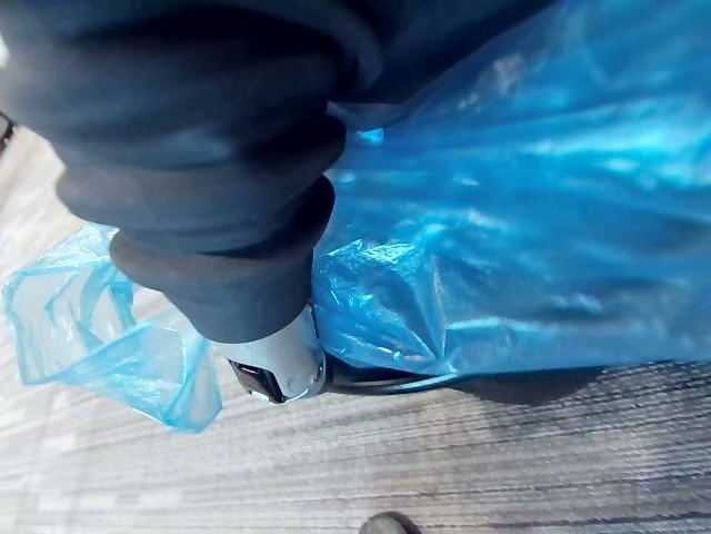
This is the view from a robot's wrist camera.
depth from camera for the surface at 84,187
I need it in centimetres. No need to be exact.
8
From where this photo was taken, how far away is the surface at 300,190, in centimetres? No need to be exact.
8
Quick one: the surface at 269,264 nearer the lens than the surface at 572,19? Write 1 for yes and 0 for no.
1
how far is the surface at 38,49 from the surface at 572,19 in real life
I need it in centimetres. No need to be exact.
15
